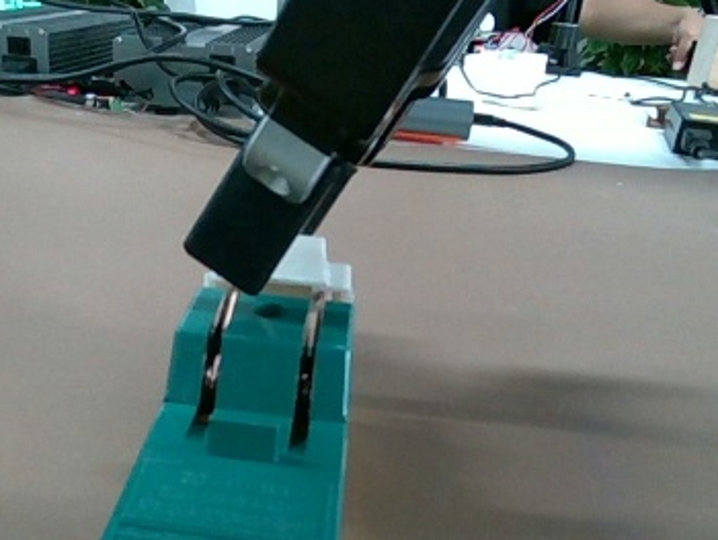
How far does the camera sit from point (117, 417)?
228mm

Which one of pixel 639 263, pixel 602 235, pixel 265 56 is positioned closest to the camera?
pixel 265 56

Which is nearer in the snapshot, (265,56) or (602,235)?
(265,56)

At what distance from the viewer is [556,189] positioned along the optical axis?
52.9 centimetres

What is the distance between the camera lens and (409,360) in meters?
0.283

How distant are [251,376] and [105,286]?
15.9 cm

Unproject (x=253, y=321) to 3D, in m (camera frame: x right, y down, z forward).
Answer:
(-0.025, 0.012, 0.187)

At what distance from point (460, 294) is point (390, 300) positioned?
0.034 meters

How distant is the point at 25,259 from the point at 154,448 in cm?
20.1

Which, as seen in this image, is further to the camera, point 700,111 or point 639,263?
point 700,111

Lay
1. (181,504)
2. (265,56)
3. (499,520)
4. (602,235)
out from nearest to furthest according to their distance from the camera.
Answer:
1. (181,504)
2. (265,56)
3. (499,520)
4. (602,235)

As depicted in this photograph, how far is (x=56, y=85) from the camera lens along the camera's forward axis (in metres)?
0.629

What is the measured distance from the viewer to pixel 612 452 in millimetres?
242

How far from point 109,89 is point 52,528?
1.703 feet

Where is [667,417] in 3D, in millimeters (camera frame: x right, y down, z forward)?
(100, 49, 266)

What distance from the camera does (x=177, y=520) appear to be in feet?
0.470

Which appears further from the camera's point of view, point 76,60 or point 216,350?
point 76,60

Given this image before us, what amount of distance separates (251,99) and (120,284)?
1.174 feet

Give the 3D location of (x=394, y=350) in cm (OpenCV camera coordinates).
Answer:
(1.2, 2.9, 29.1)

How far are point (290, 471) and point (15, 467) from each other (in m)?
0.087

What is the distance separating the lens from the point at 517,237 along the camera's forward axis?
429mm

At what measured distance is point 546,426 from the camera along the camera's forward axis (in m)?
0.253

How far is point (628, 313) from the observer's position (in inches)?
13.65
